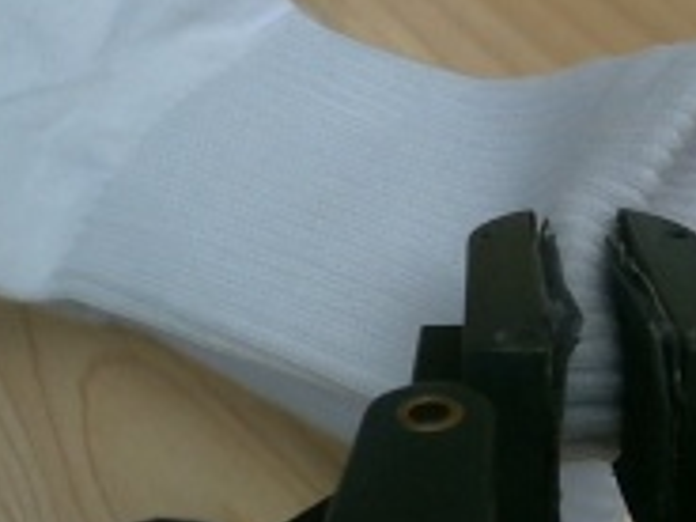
In this photo, of the spot at pixel <637, 349> and the sock near <274, 194>, the more distant one is the sock near <274, 194>.
Straight-line distance, the spot at pixel <584, 383> to the sock near <274, 194>: 0.09 m.
Between the spot at pixel <618, 9> and the spot at pixel <584, 383>, the one closer to the camera is the spot at pixel <584, 383>.
